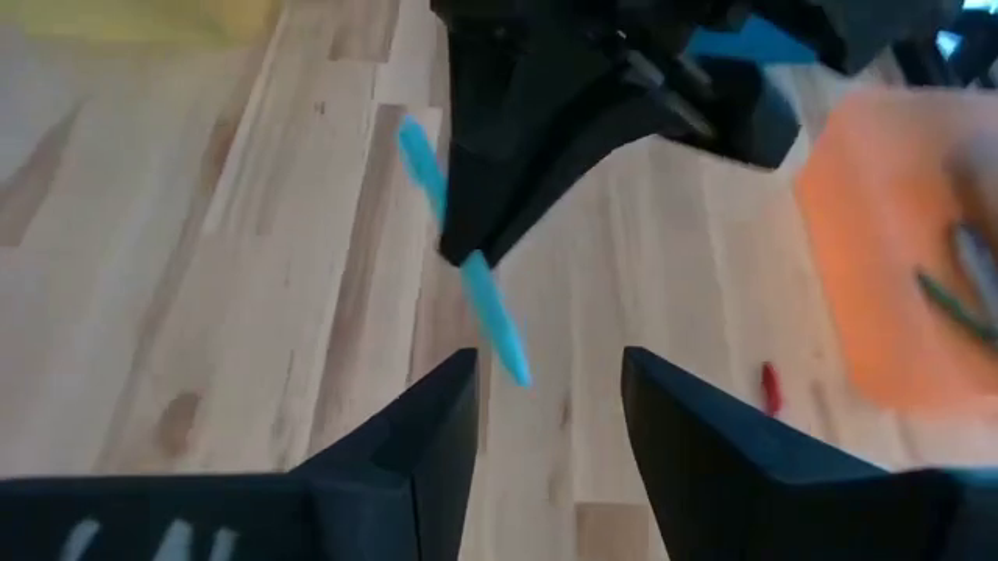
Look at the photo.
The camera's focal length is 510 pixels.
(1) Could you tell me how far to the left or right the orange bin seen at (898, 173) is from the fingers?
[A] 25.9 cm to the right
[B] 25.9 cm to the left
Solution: [A]
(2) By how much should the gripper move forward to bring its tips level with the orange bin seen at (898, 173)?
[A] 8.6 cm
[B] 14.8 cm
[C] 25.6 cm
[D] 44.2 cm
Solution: [C]
